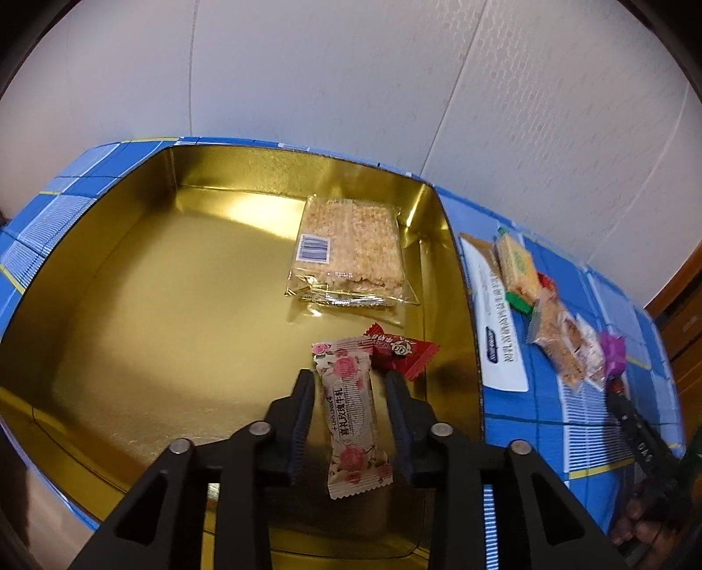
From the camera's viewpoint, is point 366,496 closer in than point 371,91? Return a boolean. true
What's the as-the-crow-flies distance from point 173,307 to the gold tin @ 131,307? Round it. 0.04 m
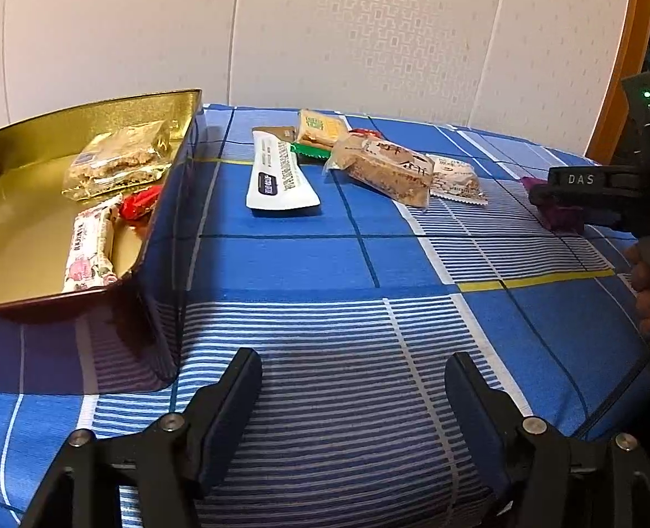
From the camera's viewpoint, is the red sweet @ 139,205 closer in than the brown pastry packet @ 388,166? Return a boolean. true
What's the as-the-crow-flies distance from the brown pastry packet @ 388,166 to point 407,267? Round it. 0.09 m
